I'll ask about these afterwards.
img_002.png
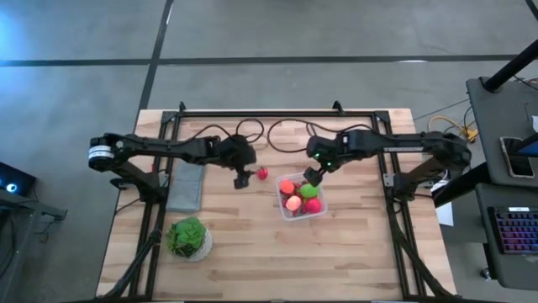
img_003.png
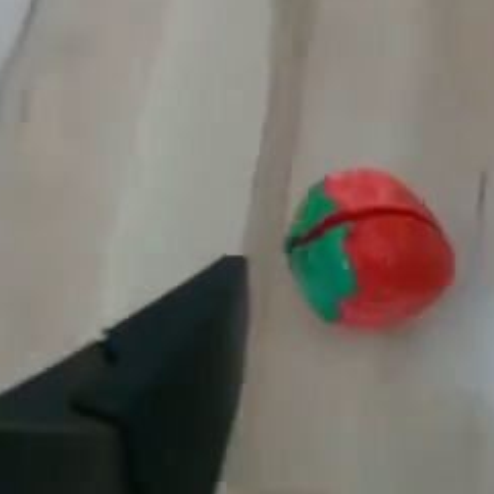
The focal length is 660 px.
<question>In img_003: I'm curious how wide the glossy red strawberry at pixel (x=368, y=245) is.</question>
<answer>4.2 cm</answer>
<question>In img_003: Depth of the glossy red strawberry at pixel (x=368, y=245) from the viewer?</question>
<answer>17.6 cm</answer>
